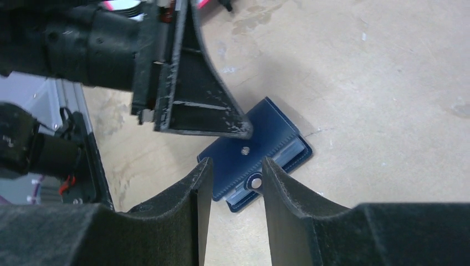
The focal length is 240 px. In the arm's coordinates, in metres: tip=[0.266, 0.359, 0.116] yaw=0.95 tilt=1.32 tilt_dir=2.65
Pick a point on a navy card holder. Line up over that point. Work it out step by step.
Navy card holder: pixel (276, 141)
Where the gripper would land: (286, 189)
Error right in the picture ≈ 0.001 m
Error up in the picture ≈ 0.041 m
Picture right, in the arm's axes = (cos(yaw), sin(yaw)) = (cos(0.95), sin(0.95)) = (0.582, 0.813)
Picture up, in the arm's axes = (-sin(yaw), cos(yaw)) = (-0.813, 0.582)
Move = error right × picture right + error up × picture up = 0.001 × (0.582, 0.813) + 0.041 × (-0.813, 0.582) = (-0.033, 0.025) m
Target = tip + move = (0.266, 0.359) + (-0.033, 0.025) = (0.233, 0.384) m
Length of the move = √((-0.033)² + 0.025²) = 0.041 m
Already lined up (within 0.02 m)? 0.041 ≥ 0.02, so no
